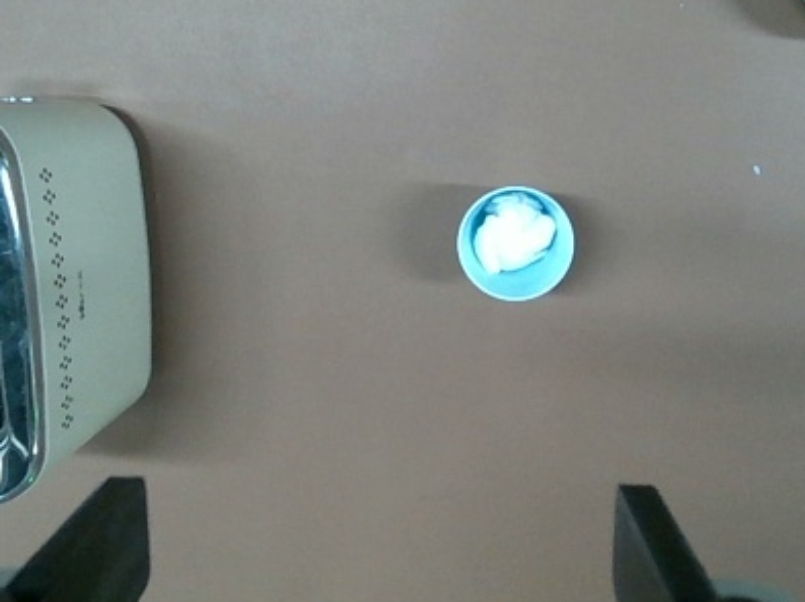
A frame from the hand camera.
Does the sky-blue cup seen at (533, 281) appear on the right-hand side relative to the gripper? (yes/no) yes
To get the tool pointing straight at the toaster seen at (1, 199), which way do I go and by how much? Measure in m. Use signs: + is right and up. (-0.240, +0.053)
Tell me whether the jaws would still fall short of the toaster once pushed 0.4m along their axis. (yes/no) no
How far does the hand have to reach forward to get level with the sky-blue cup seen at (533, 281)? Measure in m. 0.389
